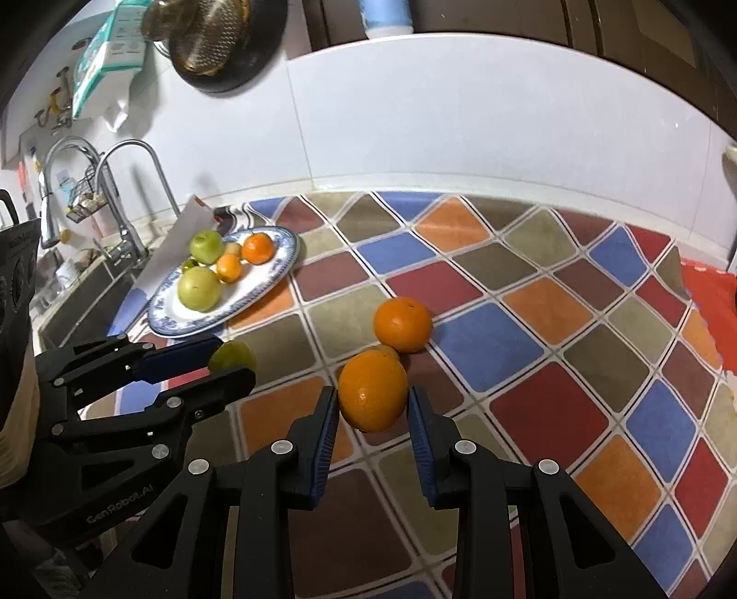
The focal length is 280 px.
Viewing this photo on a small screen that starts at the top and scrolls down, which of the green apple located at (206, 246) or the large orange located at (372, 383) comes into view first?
the green apple

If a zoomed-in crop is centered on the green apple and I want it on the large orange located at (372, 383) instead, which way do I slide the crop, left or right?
right

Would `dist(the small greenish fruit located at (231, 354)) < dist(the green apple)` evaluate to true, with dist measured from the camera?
yes

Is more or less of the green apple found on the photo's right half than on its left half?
less

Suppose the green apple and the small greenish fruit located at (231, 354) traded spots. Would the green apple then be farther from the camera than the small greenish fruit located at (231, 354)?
no

